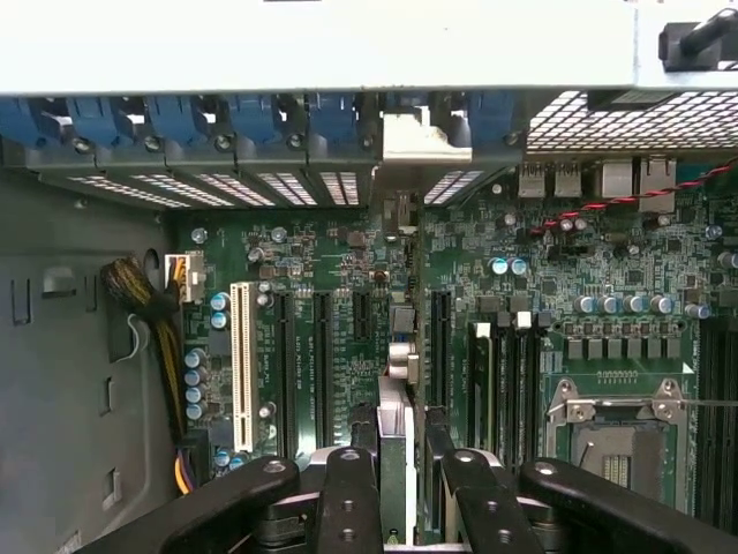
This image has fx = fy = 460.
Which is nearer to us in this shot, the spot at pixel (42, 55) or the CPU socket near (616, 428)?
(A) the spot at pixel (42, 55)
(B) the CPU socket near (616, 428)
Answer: A
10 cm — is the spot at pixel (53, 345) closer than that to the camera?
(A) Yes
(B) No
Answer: B
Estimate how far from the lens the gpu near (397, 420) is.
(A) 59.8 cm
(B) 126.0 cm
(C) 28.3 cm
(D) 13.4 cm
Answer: D
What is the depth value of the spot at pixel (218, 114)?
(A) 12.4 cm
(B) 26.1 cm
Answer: A
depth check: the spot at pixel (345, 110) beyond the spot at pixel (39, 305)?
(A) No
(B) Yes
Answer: A
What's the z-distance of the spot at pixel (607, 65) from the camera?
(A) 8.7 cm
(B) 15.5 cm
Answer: A
